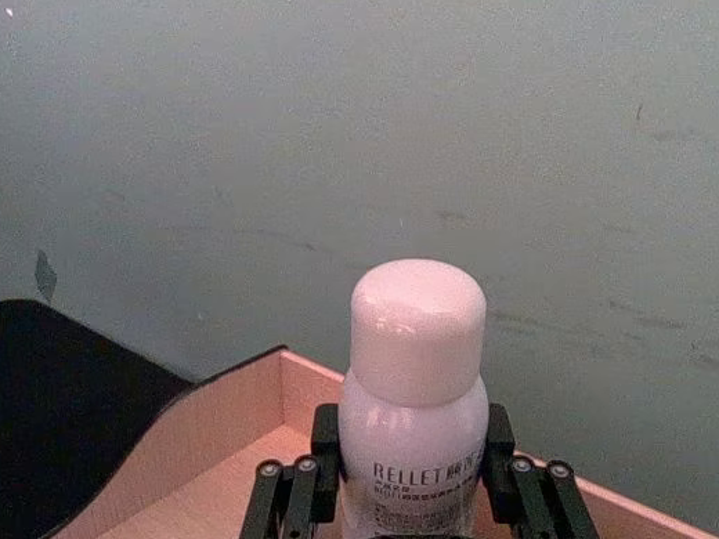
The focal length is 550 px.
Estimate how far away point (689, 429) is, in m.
0.289
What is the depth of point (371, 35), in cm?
34.4
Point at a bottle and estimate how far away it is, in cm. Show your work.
Pixel: (414, 409)
Edges: (340, 401), (487, 401)
Size in the image = 487 - 340 = 147 px
Real size ~ 3.8 cm
Depth = focal length * real size / size in the image = 550 * 3.8 / 147 = 14.2 cm
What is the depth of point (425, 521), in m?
0.141
